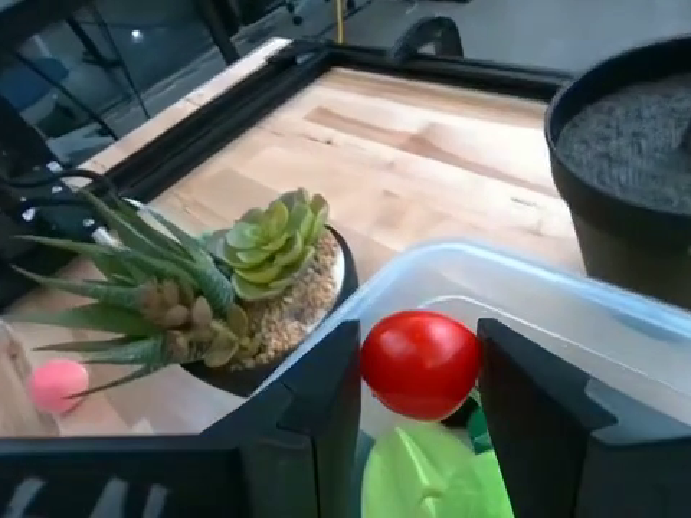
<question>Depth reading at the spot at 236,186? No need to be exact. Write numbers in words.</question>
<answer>seventeen inches</answer>
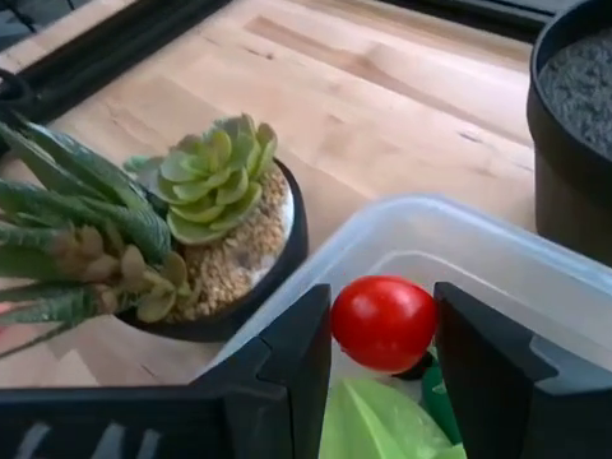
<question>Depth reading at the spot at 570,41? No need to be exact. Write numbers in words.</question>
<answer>seven inches</answer>
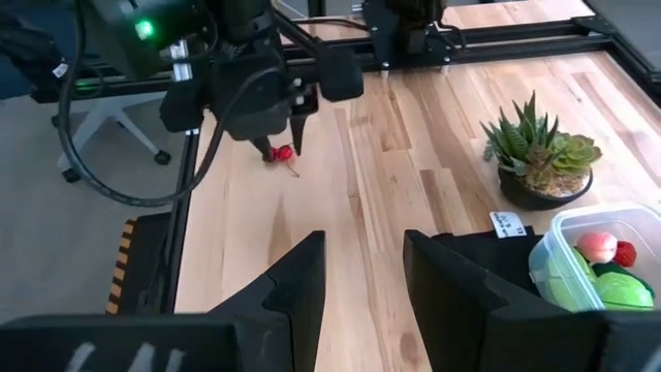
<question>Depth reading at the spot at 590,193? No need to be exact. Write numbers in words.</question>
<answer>seventeen inches</answer>
